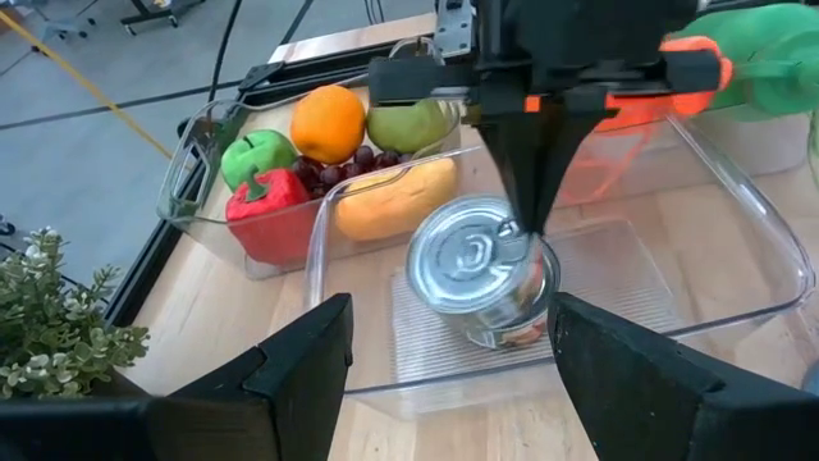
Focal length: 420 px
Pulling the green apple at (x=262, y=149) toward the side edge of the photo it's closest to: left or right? left
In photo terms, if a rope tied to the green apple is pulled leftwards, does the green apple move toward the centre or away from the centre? away from the centre
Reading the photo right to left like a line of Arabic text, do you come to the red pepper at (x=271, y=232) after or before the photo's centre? after
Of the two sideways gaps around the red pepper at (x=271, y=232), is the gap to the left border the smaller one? yes
